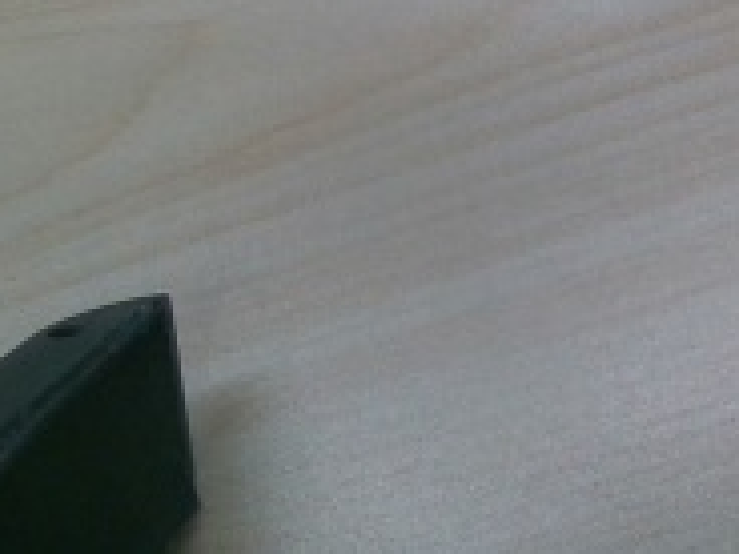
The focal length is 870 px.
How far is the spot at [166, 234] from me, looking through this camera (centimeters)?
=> 12.0
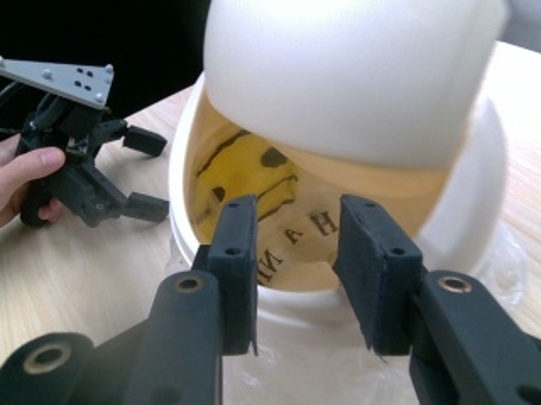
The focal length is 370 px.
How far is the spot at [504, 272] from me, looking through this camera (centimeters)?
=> 25.7
